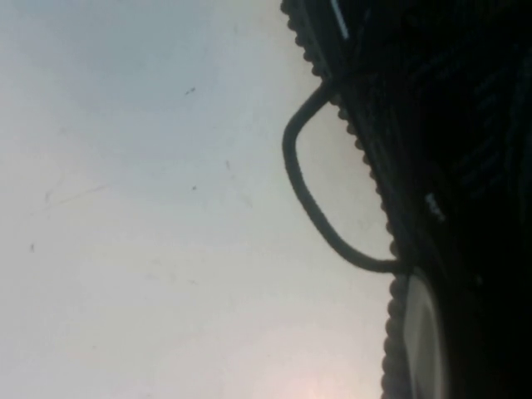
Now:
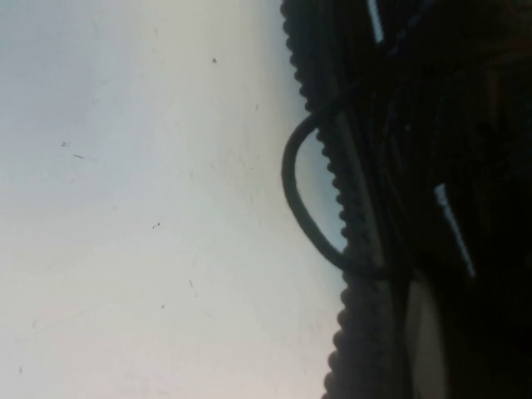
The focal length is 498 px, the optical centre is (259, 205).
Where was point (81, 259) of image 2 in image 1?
[98, 125]
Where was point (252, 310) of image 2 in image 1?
[294, 199]
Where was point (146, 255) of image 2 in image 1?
[174, 126]
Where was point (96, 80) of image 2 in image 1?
out of view
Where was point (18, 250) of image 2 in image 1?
[23, 109]
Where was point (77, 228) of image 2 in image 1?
[92, 86]
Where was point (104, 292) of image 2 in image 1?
[125, 166]
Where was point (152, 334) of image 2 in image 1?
[180, 218]
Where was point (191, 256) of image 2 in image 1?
[227, 131]
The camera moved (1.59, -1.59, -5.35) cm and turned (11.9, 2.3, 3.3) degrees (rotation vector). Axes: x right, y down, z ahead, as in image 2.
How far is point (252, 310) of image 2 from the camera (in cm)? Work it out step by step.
In image 1: (294, 199)
Lens distortion: small
Without the rotation = (294, 199) rotated by (-11.9, -2.3, -3.3) degrees = (277, 302)
Parallax in x = 277 - 252 = 25 px
Pixels from centre = 277 - 259 = 18 px
Depth = (focal length · move right - pixels from centre · move ahead) / parallax = (498 · 1.59 - 18 · (-5.35)) / 25 = (791.82 - (-96.3)) / 25 = 888.12 / 25 = 35.5 cm
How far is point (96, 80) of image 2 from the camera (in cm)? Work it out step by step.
In image 1: out of view, so can't triangulate
Depth by eye ≈ 34.2 cm
